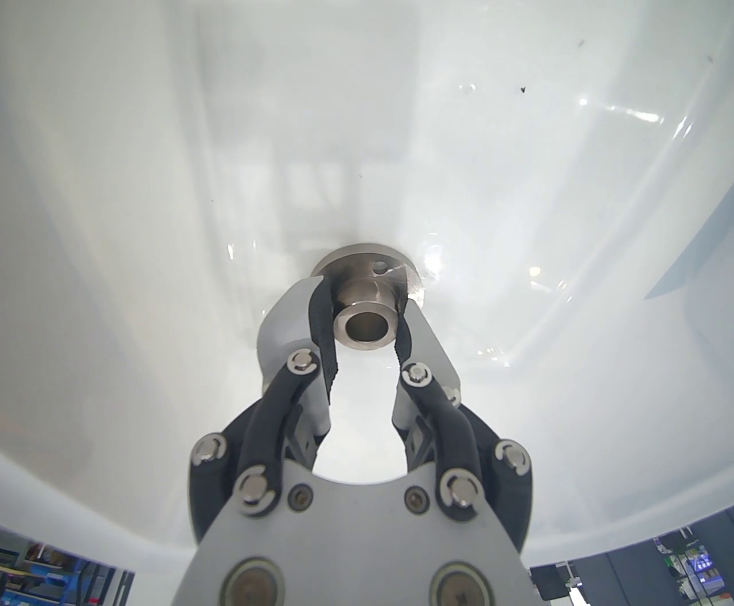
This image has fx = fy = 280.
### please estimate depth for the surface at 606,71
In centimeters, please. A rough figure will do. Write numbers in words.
eight centimetres

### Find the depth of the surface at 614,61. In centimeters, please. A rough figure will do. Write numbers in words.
eight centimetres

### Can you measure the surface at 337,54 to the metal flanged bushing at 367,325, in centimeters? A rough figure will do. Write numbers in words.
nine centimetres

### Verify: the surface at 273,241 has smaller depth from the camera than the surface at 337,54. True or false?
false

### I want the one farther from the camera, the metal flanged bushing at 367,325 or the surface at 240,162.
the metal flanged bushing at 367,325

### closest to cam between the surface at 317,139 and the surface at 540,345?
the surface at 317,139

